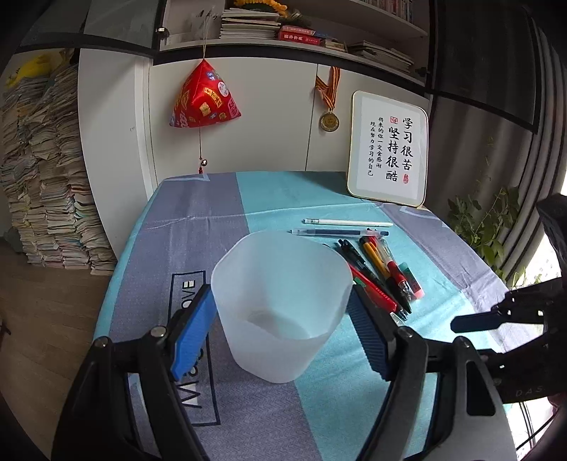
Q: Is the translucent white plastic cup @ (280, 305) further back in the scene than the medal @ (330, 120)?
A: no
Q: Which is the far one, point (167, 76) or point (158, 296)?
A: point (167, 76)
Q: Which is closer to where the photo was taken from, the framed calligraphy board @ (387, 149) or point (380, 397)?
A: point (380, 397)
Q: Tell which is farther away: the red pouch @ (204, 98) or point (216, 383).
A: the red pouch @ (204, 98)
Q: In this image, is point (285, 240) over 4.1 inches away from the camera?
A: yes
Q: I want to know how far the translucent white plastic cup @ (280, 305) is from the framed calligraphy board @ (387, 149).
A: 15.9 inches
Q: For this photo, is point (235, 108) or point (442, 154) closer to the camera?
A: point (235, 108)
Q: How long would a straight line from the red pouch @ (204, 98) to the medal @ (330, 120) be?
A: 16.4 inches
